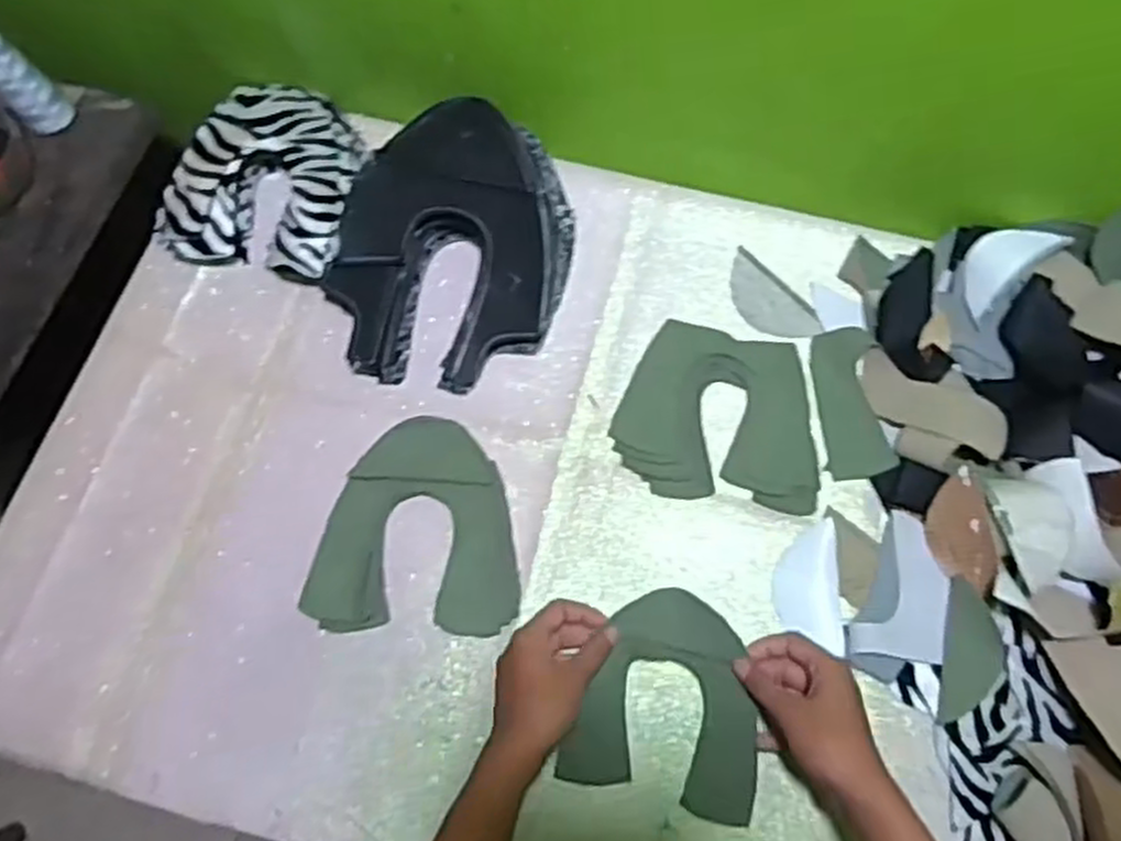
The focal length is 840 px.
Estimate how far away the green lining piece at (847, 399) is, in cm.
70.2
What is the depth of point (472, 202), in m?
0.67
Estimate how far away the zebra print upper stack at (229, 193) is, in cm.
75.5
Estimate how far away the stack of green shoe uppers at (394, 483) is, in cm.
66.6
